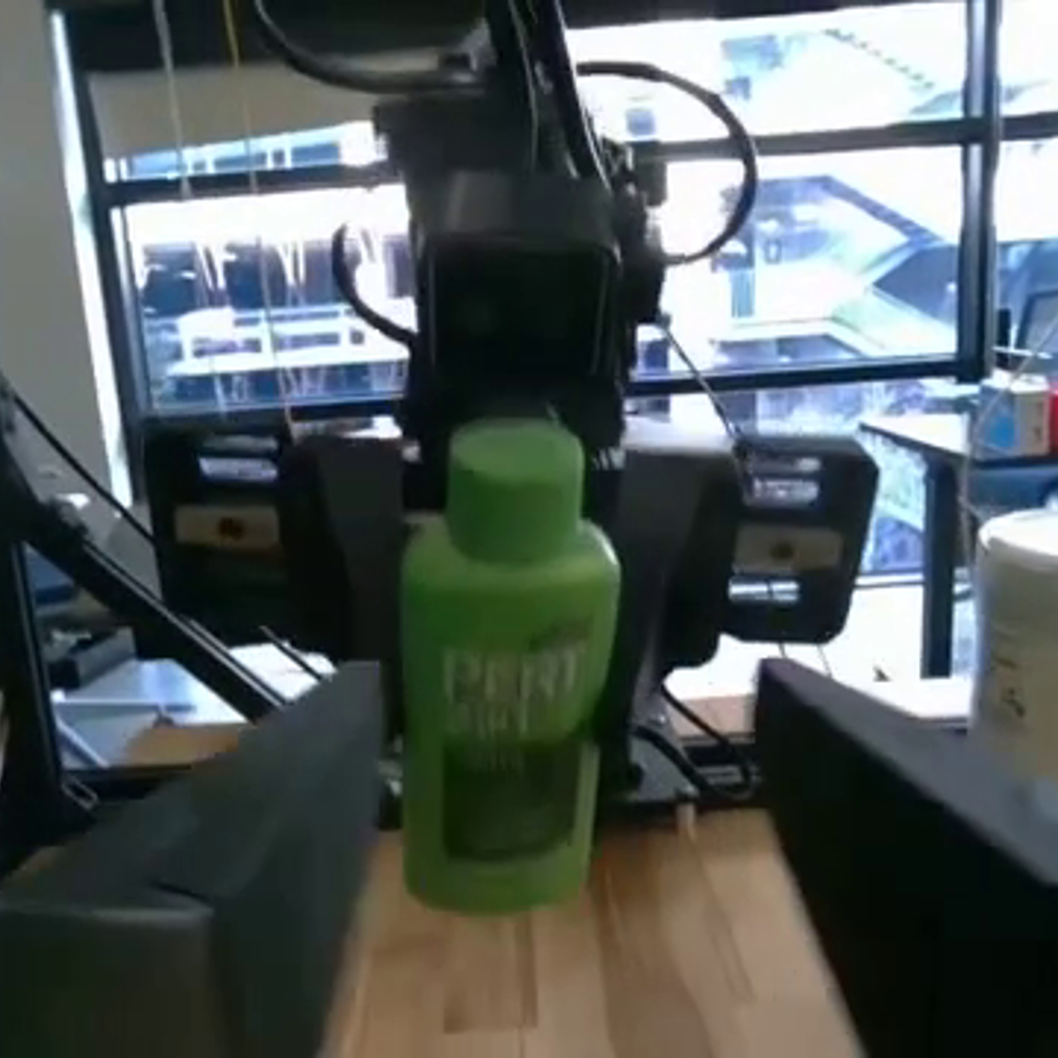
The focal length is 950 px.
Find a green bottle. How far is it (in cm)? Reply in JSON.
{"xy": [509, 568], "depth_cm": 15.3}
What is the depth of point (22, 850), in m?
0.590
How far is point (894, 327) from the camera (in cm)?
348.7
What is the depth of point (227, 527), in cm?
24.4
